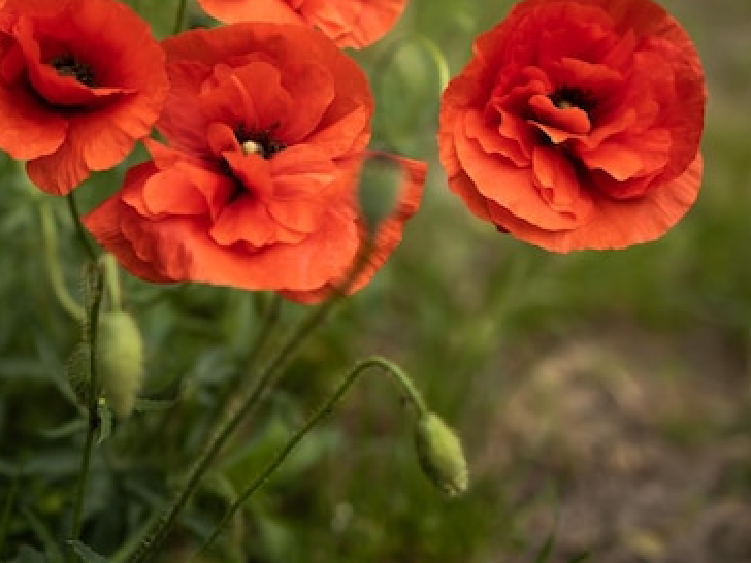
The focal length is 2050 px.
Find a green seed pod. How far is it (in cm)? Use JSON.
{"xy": [120, 359], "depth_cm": 50.5}
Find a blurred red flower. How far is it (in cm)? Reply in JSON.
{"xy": [250, 168], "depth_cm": 53.4}
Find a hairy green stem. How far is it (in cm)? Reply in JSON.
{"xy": [93, 419], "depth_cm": 53.8}
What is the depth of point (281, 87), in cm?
55.5
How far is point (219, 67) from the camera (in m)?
0.55
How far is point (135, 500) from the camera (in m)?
0.66
